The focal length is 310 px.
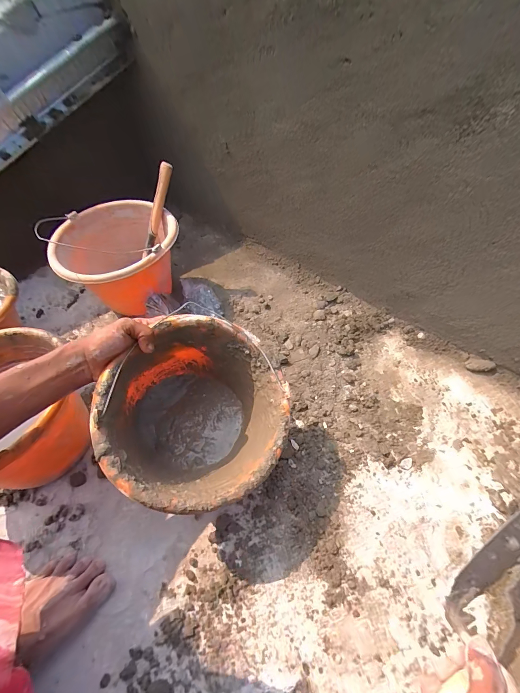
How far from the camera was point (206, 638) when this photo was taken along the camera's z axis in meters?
0.40

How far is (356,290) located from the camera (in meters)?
0.74

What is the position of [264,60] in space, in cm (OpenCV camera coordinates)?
(0.9, -50.4, 54.2)

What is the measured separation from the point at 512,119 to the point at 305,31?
328 mm

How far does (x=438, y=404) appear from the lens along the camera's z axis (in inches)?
23.47

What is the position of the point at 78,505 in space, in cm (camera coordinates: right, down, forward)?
(-29.1, 25.5, 49.3)

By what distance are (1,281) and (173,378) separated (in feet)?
1.26

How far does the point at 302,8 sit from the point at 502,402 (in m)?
0.74

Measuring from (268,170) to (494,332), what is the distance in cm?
56.1

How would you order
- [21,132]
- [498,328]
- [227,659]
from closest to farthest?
[227,659] → [498,328] → [21,132]

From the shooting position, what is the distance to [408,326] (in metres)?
0.70

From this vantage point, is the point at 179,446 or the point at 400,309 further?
the point at 400,309

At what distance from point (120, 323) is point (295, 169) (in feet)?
1.56

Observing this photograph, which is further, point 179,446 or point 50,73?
point 50,73

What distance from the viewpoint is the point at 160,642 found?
0.40 m

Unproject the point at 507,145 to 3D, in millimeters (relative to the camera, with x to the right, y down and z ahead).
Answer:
(329, -267, 409)

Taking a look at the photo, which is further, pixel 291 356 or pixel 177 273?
pixel 177 273

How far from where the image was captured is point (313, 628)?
0.41 metres

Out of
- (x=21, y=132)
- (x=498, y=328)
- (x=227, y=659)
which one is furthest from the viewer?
(x=21, y=132)

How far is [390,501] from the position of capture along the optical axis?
0.50 m

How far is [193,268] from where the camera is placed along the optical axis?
0.83 metres

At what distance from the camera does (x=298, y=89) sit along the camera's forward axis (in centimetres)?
52.3

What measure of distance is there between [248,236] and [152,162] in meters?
0.41
